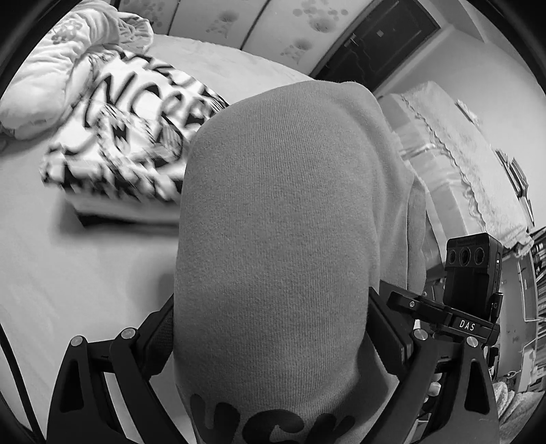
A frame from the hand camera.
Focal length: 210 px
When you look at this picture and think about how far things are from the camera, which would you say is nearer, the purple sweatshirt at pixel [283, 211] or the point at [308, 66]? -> The purple sweatshirt at pixel [283, 211]
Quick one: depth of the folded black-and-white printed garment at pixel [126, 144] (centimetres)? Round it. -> 21 centimeters
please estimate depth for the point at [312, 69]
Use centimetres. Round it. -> 152 centimeters
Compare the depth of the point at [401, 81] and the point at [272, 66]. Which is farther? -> The point at [401, 81]
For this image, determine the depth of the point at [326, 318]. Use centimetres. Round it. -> 7 centimeters
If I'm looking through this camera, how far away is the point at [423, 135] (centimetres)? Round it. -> 103 centimeters
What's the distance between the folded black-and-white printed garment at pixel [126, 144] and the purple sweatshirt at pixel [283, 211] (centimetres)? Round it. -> 26 centimeters
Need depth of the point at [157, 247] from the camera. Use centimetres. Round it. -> 33 centimeters
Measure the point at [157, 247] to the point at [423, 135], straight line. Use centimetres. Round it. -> 156 centimeters
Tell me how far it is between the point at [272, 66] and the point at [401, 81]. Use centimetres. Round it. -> 218 centimeters
